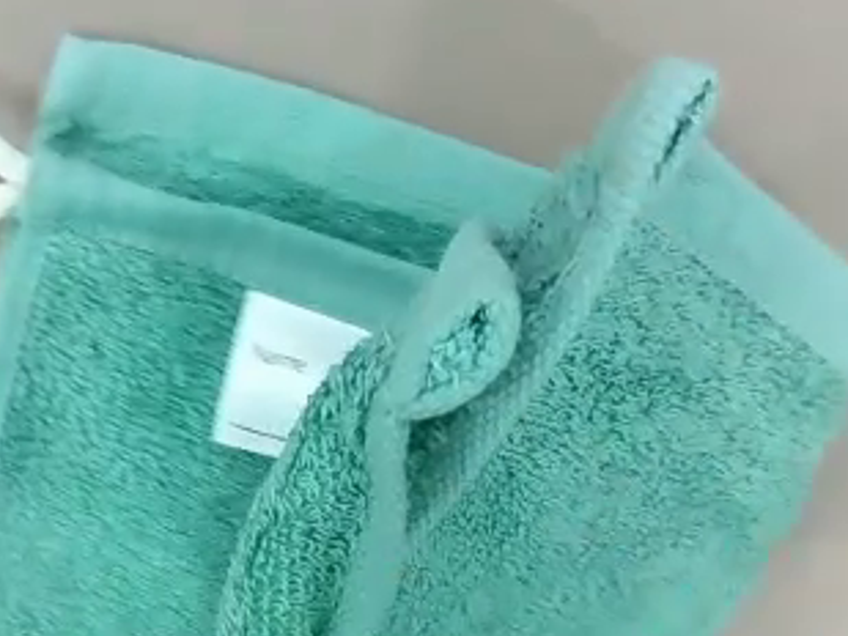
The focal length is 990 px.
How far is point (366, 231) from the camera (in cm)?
20.1
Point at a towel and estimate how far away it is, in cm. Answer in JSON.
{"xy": [561, 494], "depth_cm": 20.6}
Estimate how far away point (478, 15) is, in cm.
19.2
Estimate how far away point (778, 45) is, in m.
0.195
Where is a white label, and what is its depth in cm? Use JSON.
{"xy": [281, 368], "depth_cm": 20.8}
